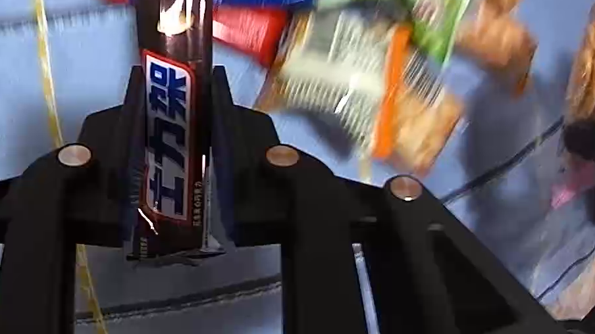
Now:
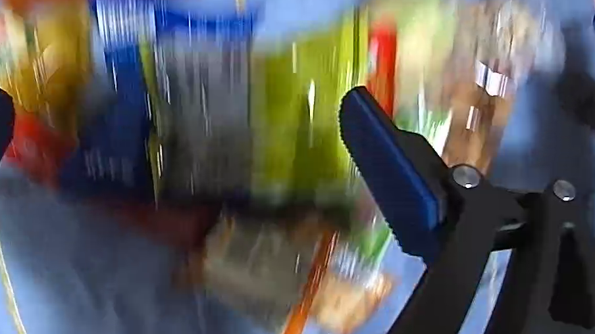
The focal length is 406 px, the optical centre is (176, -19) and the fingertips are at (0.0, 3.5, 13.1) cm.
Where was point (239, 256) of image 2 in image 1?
[319, 46]
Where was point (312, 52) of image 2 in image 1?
out of view
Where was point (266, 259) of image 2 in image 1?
[346, 46]
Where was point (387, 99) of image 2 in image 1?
out of view
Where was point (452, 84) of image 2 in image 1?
out of view
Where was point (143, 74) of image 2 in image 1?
out of view
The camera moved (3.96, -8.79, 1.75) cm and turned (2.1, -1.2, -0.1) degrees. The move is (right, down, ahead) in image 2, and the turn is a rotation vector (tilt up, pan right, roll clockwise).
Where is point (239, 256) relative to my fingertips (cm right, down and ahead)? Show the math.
Match in image 1: (319, 46)
Lens distortion: too large to triangulate
Depth ≈ 15.3 cm
Right of the camera ≈ 2.9 cm
Down from the camera ≈ 12.6 cm
Offset = (right, down, depth) - fingertips = (2.9, 12.6, 15.3) - (0.0, 3.5, 13.1) = (2.9, 9.1, 2.2) cm
Would the fingertips close on that exact spot? no
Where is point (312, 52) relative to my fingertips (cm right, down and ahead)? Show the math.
Match in image 1: out of view, so can't triangulate
Depth ≈ 16.0 cm
Right of the camera ≈ 5.7 cm
Down from the camera ≈ 3.0 cm
Offset = (right, down, depth) - fingertips = (5.7, 3.0, 16.0) - (0.0, 3.5, 13.1) = (5.7, -0.5, 2.9) cm
Would the fingertips close on that exact spot? no
